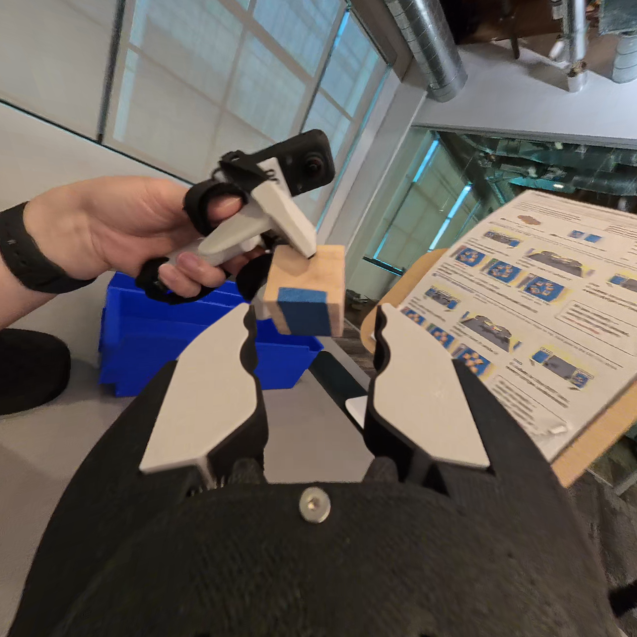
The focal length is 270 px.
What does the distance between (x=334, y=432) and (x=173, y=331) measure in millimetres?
331

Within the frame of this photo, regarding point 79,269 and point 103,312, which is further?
point 103,312

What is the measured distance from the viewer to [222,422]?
0.070m

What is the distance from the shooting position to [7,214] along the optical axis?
7.14 inches

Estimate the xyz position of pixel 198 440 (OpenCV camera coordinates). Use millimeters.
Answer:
(-29, 30, 66)

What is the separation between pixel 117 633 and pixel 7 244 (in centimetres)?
24.8

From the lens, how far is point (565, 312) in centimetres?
35.7

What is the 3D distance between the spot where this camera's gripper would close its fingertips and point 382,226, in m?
4.569

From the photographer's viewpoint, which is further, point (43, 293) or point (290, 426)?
point (290, 426)

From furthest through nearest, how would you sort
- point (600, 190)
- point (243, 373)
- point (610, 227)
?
point (600, 190)
point (610, 227)
point (243, 373)

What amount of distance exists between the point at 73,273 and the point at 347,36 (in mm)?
3612

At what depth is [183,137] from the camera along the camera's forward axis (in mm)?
2284

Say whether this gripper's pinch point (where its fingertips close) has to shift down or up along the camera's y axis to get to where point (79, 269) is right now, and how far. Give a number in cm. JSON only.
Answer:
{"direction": "up", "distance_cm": 3.0}

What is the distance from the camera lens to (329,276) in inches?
5.50

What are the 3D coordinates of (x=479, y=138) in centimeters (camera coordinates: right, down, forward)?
(197.1, -219.8, 326.4)

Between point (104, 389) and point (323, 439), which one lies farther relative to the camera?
point (323, 439)

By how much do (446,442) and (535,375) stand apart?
37.5 centimetres

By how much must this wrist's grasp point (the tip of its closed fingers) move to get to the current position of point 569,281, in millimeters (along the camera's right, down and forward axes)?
(354, -46, 230)

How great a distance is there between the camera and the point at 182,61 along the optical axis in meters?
2.039

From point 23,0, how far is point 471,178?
5550 mm

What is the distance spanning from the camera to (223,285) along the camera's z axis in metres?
0.524

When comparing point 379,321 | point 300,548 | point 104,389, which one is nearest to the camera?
point 300,548

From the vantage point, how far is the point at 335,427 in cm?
45.2

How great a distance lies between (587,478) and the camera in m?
2.615

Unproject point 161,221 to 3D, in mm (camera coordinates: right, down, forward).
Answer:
(-109, -67, 185)

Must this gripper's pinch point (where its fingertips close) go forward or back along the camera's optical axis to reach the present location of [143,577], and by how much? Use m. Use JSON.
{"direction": "back", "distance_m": 0.104}

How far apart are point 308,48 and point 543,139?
7.357 feet
